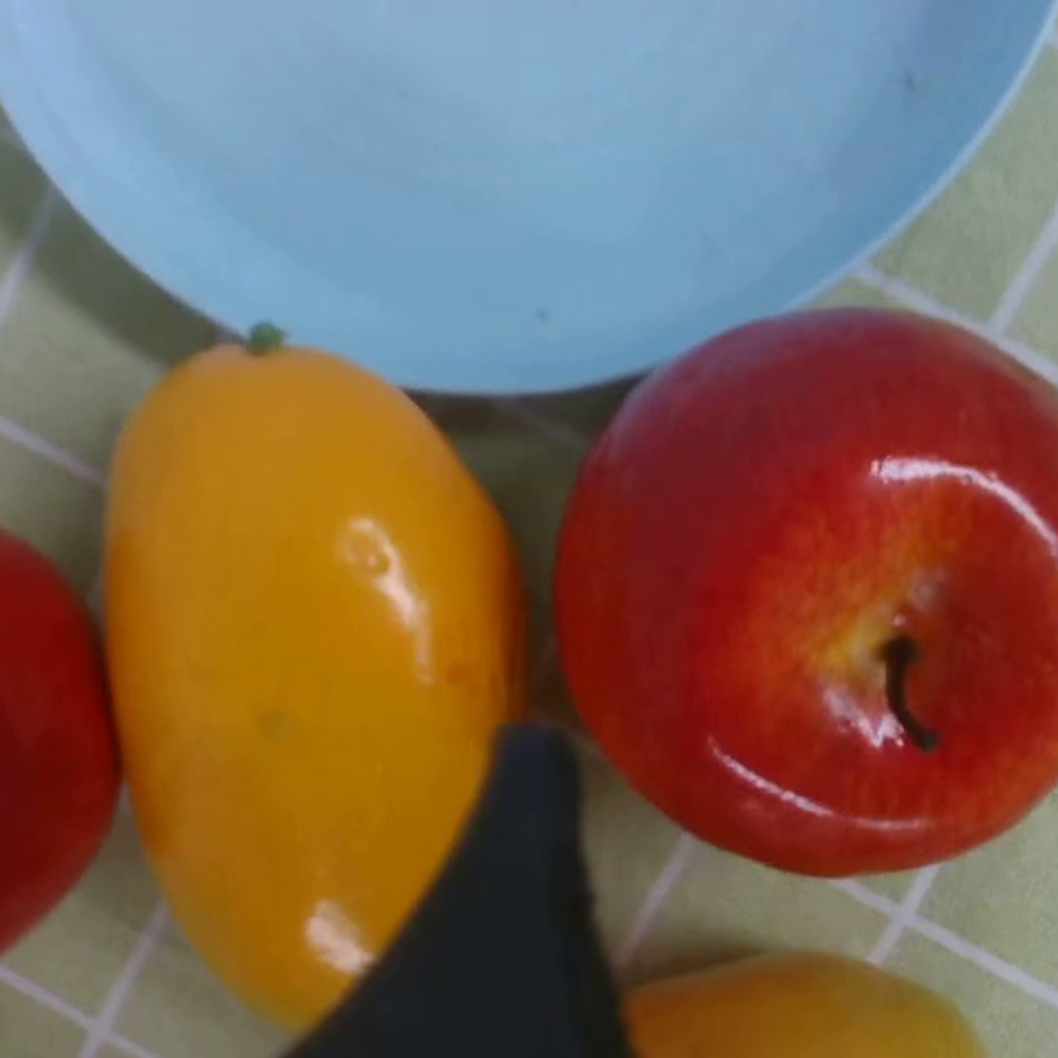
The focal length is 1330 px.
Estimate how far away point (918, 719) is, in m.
0.179
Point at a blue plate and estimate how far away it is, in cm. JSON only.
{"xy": [474, 197], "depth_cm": 23.3}
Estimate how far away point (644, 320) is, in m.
0.229
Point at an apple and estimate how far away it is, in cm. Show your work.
Pixel: (845, 556)
Endpoints: (845, 309), (845, 873)
Size in pixels = 873 - 309 = 564 px
Physical size ~ 8.0 cm
Distance = focal length * physical size / size in pixels = 1330 * 8.0 / 564 = 18.9 cm
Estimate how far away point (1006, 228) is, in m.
0.226
